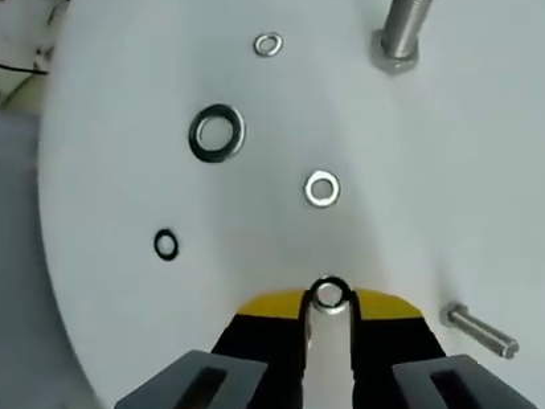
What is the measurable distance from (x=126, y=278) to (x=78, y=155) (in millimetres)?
101

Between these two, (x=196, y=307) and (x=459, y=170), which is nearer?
(x=459, y=170)

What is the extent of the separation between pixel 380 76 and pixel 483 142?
0.250 ft

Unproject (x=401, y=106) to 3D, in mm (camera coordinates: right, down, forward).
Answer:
(73, -55, 141)

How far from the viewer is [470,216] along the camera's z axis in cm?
12.9

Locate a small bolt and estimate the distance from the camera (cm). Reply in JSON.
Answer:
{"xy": [480, 331], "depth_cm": 9.5}

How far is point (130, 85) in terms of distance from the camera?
0.176 meters

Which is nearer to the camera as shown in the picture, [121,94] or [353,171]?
[353,171]

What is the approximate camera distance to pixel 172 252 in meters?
0.158

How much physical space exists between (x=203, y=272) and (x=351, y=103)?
4.99 inches

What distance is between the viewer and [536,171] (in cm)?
12.1

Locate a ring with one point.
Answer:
(331, 294)

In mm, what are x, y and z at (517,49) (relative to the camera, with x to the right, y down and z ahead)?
(183, -114, 126)

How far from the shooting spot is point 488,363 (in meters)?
0.117

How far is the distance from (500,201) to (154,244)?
0.209 metres

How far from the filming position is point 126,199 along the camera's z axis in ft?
0.549

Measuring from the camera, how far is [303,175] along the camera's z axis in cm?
14.8

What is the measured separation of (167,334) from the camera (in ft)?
0.510

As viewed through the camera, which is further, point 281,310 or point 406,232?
point 406,232
